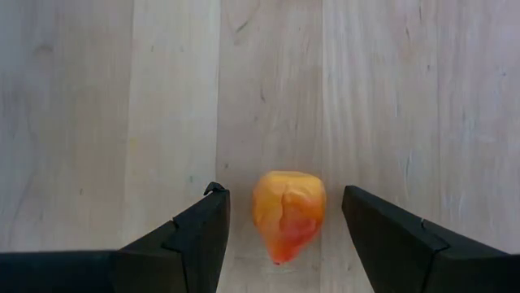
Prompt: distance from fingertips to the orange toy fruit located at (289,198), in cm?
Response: 2.4 centimetres

